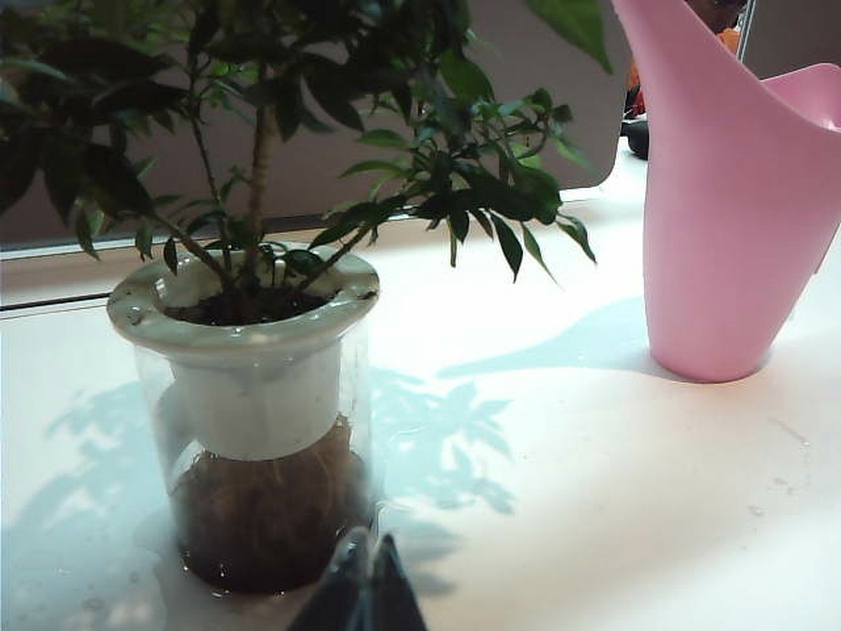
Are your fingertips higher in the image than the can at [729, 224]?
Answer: No.
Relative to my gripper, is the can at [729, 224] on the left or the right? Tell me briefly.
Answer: Confirmed: right.
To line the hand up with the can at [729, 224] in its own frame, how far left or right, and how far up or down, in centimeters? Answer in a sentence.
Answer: It's 19.2 cm to the right and 5.1 cm down in the gripper's frame.
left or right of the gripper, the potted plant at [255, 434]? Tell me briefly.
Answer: The potted plant at [255, 434]? left.
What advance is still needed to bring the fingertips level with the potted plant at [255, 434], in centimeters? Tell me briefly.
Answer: 12.8 cm from the fingertips.
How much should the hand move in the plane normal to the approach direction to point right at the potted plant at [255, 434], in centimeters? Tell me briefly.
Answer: Go 6.5 cm to the left and 8.3 cm down.
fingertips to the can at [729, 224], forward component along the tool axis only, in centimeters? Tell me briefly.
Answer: Roughly 29.2 cm.
